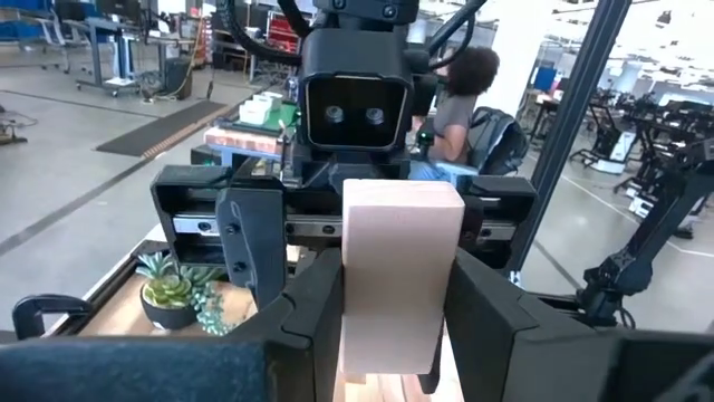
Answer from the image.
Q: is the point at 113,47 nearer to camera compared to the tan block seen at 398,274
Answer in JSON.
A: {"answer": false}
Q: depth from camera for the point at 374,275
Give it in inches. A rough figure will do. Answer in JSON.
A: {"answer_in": 4}
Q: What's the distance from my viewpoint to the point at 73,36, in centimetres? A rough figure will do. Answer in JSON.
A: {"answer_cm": 525}
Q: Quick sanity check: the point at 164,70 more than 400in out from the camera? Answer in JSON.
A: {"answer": false}
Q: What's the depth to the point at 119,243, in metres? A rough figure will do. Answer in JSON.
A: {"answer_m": 2.17}
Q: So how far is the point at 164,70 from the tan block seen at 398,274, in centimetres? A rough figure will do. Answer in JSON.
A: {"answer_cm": 594}
